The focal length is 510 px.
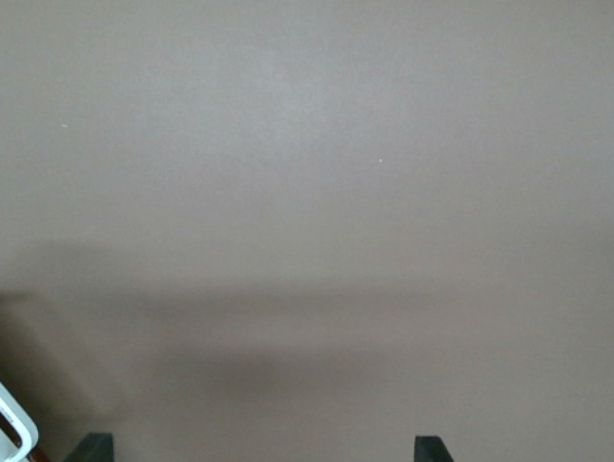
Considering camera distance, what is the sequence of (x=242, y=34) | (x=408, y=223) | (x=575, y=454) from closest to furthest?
(x=242, y=34), (x=408, y=223), (x=575, y=454)

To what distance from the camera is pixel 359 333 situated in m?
0.572

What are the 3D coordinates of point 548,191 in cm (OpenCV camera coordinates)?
(26.4, -4.3, 56.1)

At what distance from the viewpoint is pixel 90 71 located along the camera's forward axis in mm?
520

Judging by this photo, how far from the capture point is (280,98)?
533 millimetres

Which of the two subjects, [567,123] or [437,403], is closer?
[567,123]

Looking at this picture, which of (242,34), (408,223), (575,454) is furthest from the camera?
(575,454)

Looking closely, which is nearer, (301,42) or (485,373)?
(301,42)

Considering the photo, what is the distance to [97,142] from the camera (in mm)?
529

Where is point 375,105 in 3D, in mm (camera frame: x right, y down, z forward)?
(71, -130, 539)

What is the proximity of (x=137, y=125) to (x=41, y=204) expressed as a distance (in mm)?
133

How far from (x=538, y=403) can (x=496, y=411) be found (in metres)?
0.051

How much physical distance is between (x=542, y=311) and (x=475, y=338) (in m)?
0.082

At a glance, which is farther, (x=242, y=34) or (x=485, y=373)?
(x=485, y=373)

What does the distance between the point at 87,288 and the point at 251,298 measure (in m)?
0.180

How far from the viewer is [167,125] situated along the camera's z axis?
531 mm

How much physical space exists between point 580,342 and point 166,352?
47.5cm

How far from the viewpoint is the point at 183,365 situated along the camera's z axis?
22.29 inches

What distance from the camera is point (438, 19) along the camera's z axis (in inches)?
20.91

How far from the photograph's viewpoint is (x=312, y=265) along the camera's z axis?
55.9 cm

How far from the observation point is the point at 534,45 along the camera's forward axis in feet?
1.769

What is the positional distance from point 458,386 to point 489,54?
0.366 meters

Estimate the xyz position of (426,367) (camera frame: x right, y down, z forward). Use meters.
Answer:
(0.137, 0.158, 0.582)
